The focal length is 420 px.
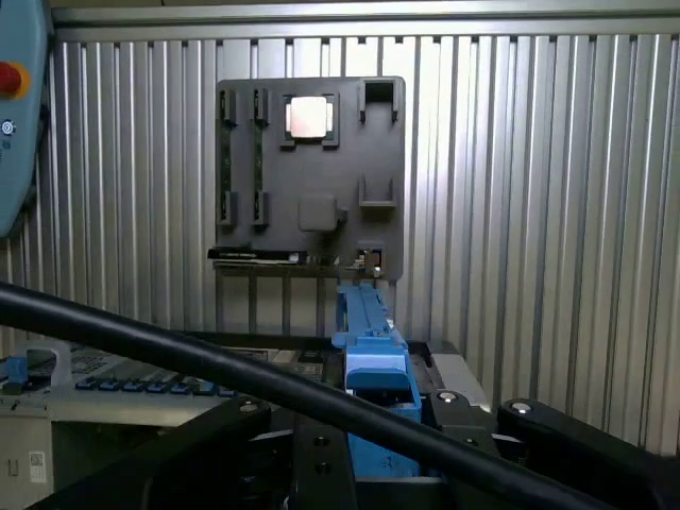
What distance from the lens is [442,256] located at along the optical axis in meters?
0.46

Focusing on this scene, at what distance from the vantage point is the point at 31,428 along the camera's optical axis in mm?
331

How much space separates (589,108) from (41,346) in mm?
581

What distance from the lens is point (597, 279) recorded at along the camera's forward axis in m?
0.45

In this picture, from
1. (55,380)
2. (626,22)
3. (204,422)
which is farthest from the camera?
(626,22)

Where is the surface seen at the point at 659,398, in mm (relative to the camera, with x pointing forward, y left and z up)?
(448, -346, -151)

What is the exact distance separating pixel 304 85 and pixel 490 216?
0.25 meters

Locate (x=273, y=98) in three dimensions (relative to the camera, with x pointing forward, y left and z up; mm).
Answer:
(452, 72, 175)

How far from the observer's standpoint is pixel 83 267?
1.615 ft

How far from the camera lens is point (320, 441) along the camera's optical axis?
87mm

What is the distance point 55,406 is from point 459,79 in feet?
1.59

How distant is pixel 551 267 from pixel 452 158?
0.16 metres

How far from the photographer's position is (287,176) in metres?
0.46

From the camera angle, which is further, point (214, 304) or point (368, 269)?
point (214, 304)

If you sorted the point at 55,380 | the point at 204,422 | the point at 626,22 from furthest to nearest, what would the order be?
the point at 626,22 > the point at 55,380 > the point at 204,422

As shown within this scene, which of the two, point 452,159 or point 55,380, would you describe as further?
point 452,159

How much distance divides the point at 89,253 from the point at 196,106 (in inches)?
8.44

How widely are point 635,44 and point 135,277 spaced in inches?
23.88

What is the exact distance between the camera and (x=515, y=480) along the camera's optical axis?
7.2 cm

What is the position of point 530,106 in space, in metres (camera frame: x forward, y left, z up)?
(0.446, -0.205, 0.164)

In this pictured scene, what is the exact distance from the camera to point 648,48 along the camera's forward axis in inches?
17.00

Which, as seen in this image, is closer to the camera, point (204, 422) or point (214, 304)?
point (204, 422)

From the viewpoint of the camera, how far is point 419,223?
46.0cm
